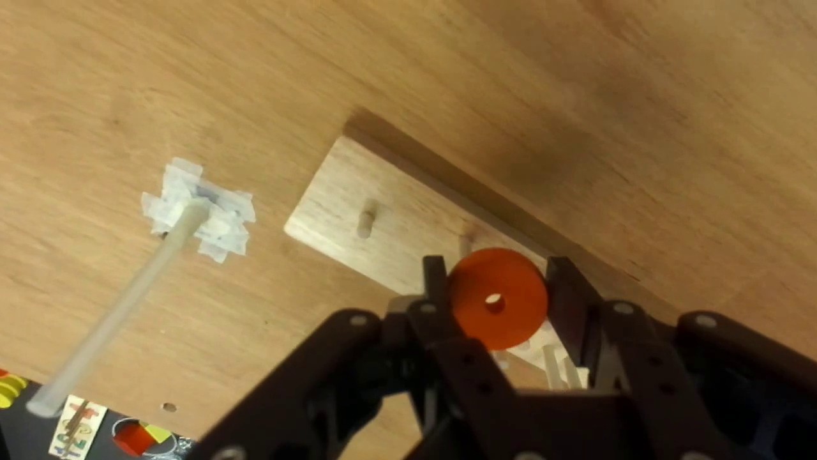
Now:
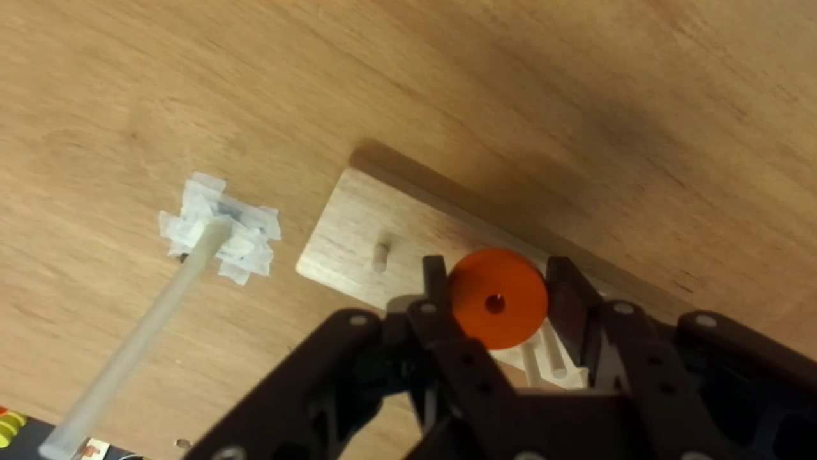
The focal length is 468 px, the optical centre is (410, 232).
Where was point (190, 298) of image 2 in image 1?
[172, 273]
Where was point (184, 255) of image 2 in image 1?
[165, 234]
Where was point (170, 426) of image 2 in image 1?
[156, 390]
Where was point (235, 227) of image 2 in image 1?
[213, 209]
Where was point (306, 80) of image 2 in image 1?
[275, 75]
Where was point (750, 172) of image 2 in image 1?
[690, 171]
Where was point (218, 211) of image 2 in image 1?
[196, 194]
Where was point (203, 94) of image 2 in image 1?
[180, 86]
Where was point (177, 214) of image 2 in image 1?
[159, 196]
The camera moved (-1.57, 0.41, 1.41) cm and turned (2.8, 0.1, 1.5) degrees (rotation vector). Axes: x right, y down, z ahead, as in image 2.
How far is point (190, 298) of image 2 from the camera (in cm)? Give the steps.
In image 1: (172, 273)
Lens distortion: small
Without the rotation = (172, 273) rotated by (-2.8, -0.1, -1.5) degrees = (171, 302)
Shift in x = 171 - 190 = -19 px
Pixels from centre = 171 - 410 = -239 px
Depth = (focal length × move right - pixels from centre × move ahead) / shift = (468 × (-1.57) - (-239) × 1.41) / (-19) = (-734.76 - (-336.99)) / (-19) = -397.77 / (-19) = 20.9 cm
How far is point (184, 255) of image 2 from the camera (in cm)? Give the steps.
In image 1: (165, 234)
Lens distortion: small
Without the rotation = (165, 234) rotated by (-2.8, -0.1, -1.5) degrees = (164, 263)
Shift in x = 164 - 184 = -20 px
Pixels from centre = 164 - 410 = -246 px
Depth = (focal length × move right - pixels from centre × move ahead) / shift = (468 × (-1.57) - (-246) × 1.41) / (-20) = (-734.76 - (-346.86)) / (-20) = -387.9 / (-20) = 19.4 cm
